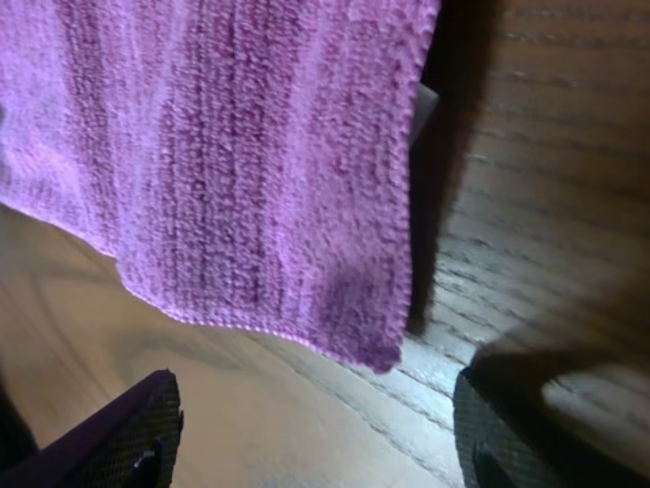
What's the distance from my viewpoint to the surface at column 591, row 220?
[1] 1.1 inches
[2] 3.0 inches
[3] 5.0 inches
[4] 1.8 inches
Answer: 2
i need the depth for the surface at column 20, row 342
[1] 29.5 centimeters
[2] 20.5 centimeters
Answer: 1
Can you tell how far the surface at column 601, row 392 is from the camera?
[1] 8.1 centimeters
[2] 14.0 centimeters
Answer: 1
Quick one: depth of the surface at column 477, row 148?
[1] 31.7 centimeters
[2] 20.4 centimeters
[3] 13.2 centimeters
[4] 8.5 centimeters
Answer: 4
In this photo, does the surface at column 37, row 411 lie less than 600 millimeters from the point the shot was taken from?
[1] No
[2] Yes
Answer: 2
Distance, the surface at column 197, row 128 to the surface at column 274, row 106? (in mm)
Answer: 21 millimeters
